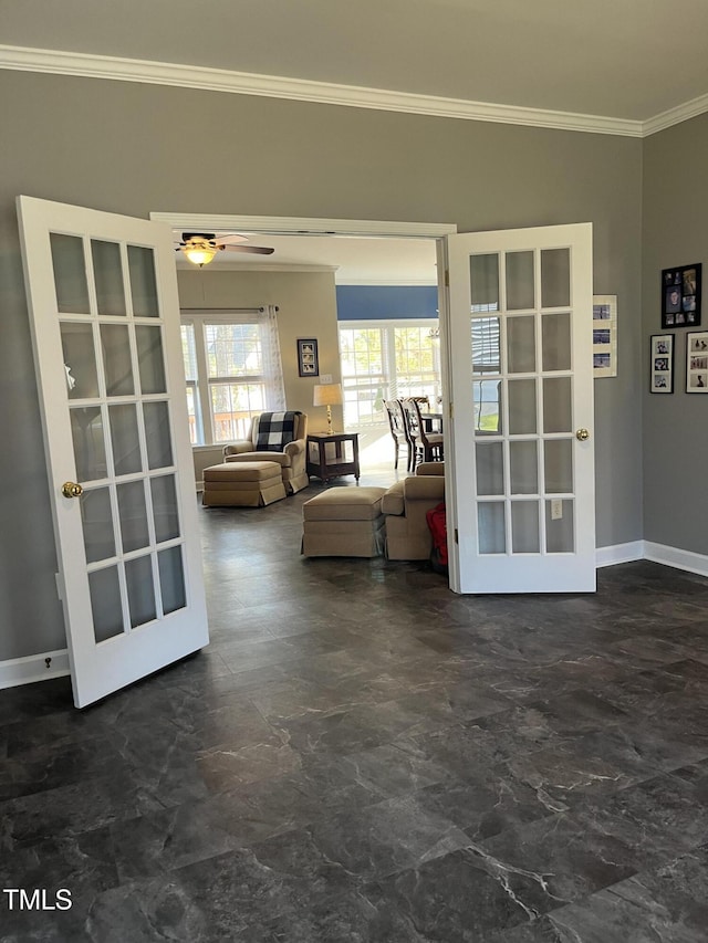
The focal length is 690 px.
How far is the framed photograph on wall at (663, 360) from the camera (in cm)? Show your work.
Opposite edges: (662, 333), (662, 393)
Physical span ≈ 38.7 cm
Span in pixels = 393 - 333 = 60 px
Distance from the camera = focal length * physical span / span in pixels = 690 * 38.7 / 60 = 445.1 cm
